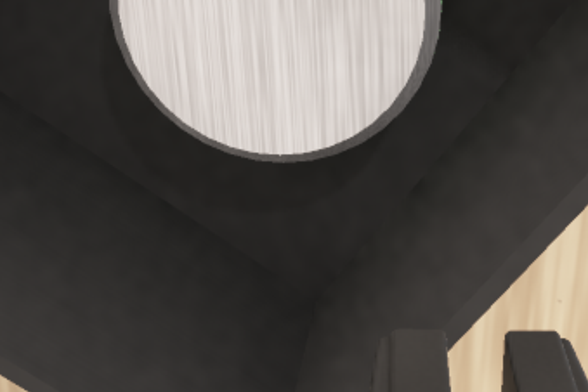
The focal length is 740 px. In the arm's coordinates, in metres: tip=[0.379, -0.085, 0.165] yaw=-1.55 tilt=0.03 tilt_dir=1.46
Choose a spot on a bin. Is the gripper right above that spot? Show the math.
Bin: at (205, 248)
Spot straight below the gripper: (444, 81)
Gap right in the picture ≈ -0.075 m
Gap up in the picture ≈ -0.052 m
Picture right, in the arm's axes = (cos(yaw), sin(yaw)) = (cos(-1.55), sin(-1.55)) = (0.021, -1.000)
Picture up, in the arm's axes = (-sin(yaw), cos(yaw)) = (1.000, 0.021)
Move = gap right * picture right + gap up * picture up = -0.075 * (0.021, -1.000) + (-0.052) * (1.000, 0.021) = (-0.054, 0.074) m
Target = tip + move = (0.379, -0.085) + (-0.054, 0.074) = (0.325, -0.011) m
Distance to move = sqrt((-0.054)^2 + 0.074^2) = 0.092 m
Lined up (within 0.02 m)? 0.092 >= 0.02, so no
